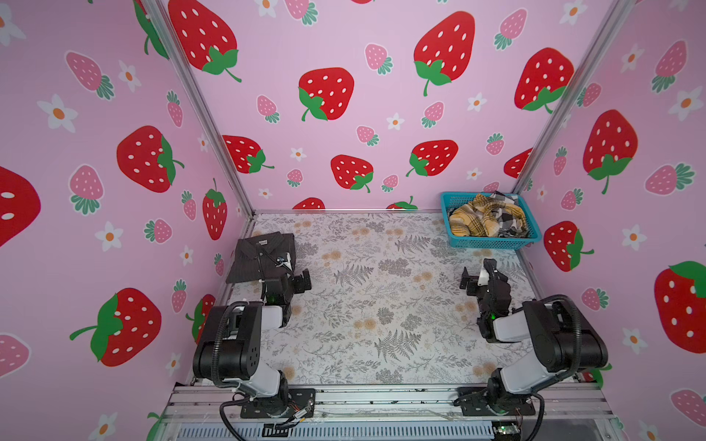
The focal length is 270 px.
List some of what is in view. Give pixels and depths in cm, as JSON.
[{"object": "aluminium base rail", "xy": [573, 411], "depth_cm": 73.8}, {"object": "yellow plaid shirt", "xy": [475, 218], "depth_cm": 105.6}, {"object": "teal plastic basket", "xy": [459, 242], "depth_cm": 105.5}, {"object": "grey white plaid shirt", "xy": [509, 226], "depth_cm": 101.5}]
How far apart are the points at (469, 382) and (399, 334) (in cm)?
23.9
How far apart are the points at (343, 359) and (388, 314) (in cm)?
21.0
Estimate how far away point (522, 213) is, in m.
1.082
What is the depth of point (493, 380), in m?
0.681
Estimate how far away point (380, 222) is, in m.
1.199
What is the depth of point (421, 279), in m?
1.012
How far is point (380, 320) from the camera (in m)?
0.908
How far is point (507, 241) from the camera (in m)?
1.038
